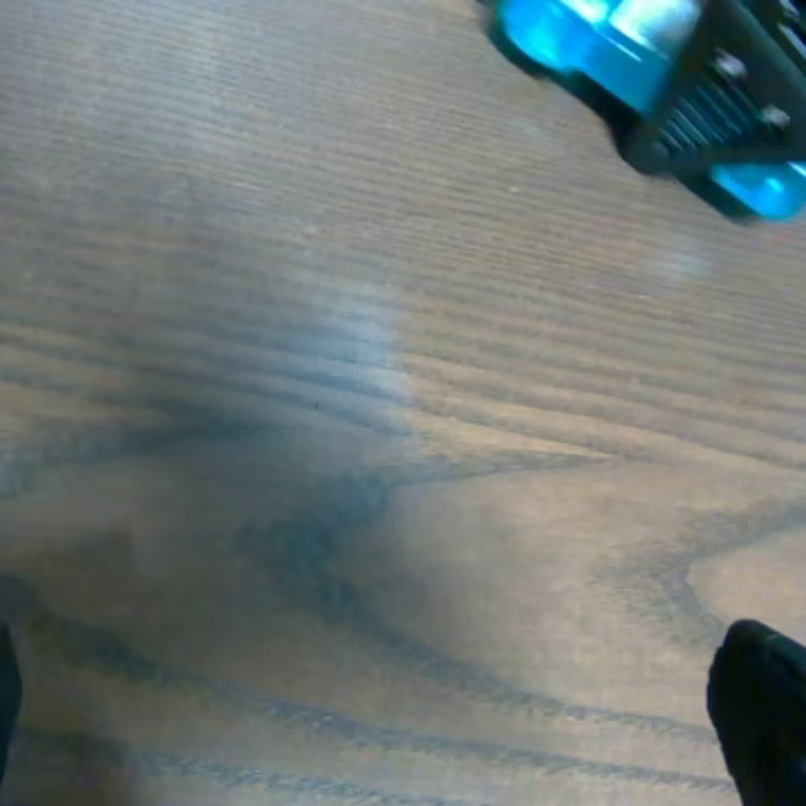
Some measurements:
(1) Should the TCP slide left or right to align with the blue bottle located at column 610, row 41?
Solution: right
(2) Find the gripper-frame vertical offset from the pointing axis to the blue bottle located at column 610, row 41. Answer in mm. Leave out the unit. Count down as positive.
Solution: -75
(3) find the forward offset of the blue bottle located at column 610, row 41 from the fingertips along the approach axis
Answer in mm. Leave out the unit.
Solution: 207
